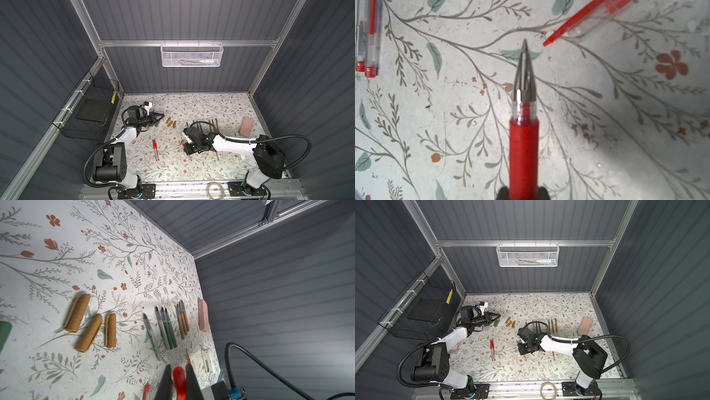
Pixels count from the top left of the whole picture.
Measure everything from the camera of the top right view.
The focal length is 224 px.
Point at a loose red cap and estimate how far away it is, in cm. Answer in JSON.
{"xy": [590, 16], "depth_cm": 12.5}
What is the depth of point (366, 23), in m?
0.188
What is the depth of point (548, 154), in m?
0.143
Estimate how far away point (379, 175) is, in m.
0.210
